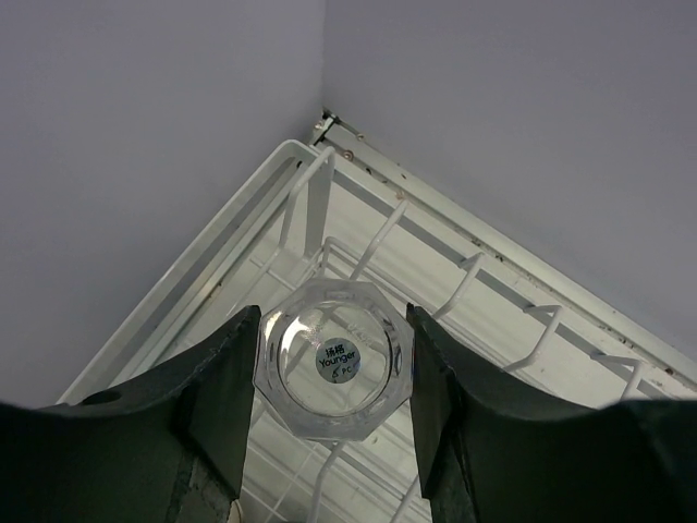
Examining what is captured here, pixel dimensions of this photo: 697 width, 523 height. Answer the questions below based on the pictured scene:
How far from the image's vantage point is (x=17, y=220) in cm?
19.6

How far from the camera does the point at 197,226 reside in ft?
1.242

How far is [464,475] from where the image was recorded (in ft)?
0.261

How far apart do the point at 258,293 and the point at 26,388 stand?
0.632 ft

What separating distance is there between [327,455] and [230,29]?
347mm

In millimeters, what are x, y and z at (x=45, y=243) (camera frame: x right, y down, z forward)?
(-163, -11, 221)

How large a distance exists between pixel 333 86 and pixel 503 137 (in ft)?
0.618

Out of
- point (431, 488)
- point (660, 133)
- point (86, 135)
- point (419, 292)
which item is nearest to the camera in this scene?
point (431, 488)

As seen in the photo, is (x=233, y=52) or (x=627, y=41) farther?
(x=233, y=52)

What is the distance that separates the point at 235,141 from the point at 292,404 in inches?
10.85

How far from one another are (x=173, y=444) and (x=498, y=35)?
0.295 metres

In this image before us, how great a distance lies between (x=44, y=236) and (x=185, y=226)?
0.143m

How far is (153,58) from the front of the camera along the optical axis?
0.209 metres

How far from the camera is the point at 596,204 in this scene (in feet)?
1.142

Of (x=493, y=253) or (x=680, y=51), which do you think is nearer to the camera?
(x=680, y=51)

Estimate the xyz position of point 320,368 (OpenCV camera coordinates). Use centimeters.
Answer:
(-1.1, 3.2, 13.0)

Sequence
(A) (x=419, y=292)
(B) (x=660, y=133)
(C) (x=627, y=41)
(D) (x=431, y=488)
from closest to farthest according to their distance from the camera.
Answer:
(D) (x=431, y=488), (C) (x=627, y=41), (B) (x=660, y=133), (A) (x=419, y=292)

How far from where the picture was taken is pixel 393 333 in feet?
0.438

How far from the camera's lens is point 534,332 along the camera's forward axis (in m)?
0.436

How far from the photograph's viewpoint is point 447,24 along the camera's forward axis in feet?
0.954

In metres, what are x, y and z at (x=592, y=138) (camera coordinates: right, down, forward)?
(0.167, -0.088, 0.295)

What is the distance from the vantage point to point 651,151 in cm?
27.6

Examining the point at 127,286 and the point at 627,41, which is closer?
the point at 627,41
